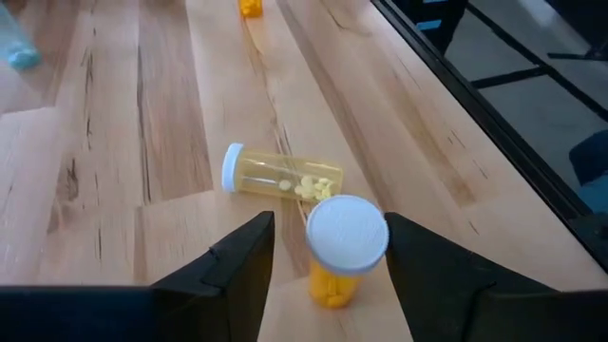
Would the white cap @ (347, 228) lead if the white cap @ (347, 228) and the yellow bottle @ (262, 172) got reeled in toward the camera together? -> yes
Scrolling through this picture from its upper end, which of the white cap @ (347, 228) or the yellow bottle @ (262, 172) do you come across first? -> the yellow bottle
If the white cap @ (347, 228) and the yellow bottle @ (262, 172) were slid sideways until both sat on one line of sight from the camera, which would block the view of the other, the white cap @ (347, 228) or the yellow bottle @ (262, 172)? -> the white cap
